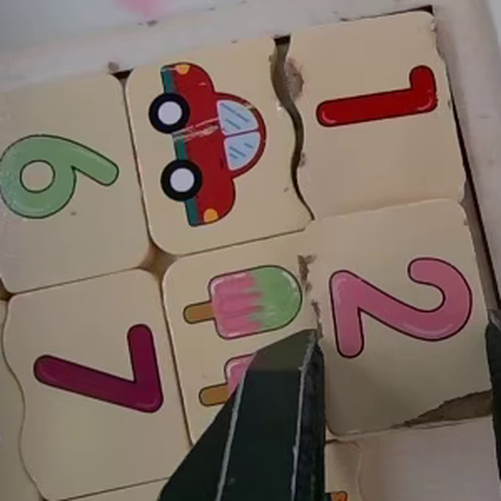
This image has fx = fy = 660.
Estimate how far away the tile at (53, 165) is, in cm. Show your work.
Real size ≈ 3.5 cm
Endpoints: (39, 86), (75, 280)
Size in pixels = √((75 - 39)² + (280 - 86)²) = 197 px
Distance from the camera = focal length · real size / size in pixels = 660 · 3.5 / 197 = 11.7 cm
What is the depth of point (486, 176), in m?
0.11
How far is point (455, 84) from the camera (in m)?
0.11
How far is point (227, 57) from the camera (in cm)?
11.3
